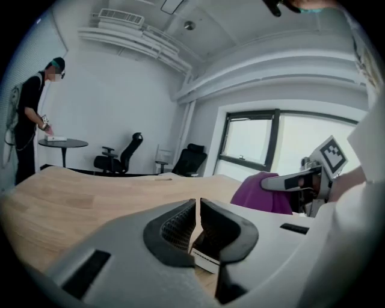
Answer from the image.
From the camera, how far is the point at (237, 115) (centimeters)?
148.9 cm

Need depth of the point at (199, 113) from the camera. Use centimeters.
188.6 cm

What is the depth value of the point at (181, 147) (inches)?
74.6 in

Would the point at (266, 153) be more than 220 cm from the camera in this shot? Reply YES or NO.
NO

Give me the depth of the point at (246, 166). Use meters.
1.284 m

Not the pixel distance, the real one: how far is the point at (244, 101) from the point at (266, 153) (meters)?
0.817 m

